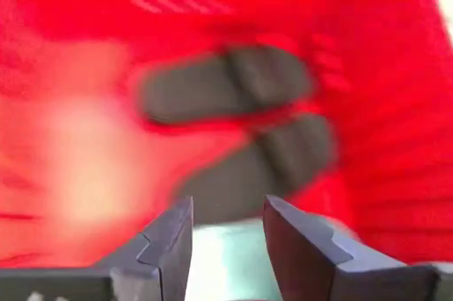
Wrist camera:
How wide is the black slide at [244, 82] where the fingers would close on it? A rough figure will do.
92 millimetres
Range to the black slide at [244, 82]? A rough figure will do.
400 millimetres
